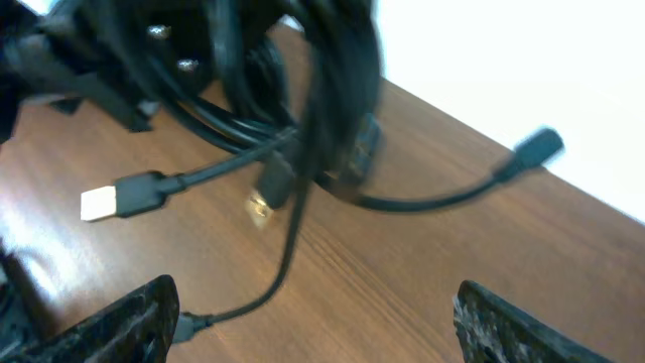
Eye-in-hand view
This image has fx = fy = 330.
the surface at (461, 63) distance to camera ... 0.606 m
measured depth of the surface at (79, 154) ... 0.596 m
farthest of the surface at (197, 316) and the surface at (600, 155) ... the surface at (600, 155)
the surface at (609, 171) depth value ... 0.538 m
more distant: the surface at (414, 54) or the surface at (560, 20) ... the surface at (414, 54)
